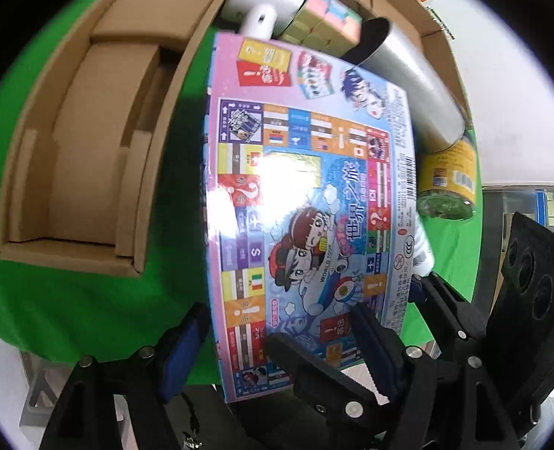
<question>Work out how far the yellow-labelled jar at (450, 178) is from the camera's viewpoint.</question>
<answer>Looking through the camera, the yellow-labelled jar at (450, 178) is about 18.8 cm away.</answer>
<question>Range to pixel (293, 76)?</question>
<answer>From the viewpoint of this photo, pixel (293, 76) is 8.3 cm away.</answer>
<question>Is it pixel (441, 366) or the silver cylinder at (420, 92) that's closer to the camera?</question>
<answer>Of the silver cylinder at (420, 92) and pixel (441, 366), the one nearer the lens is pixel (441, 366).</answer>
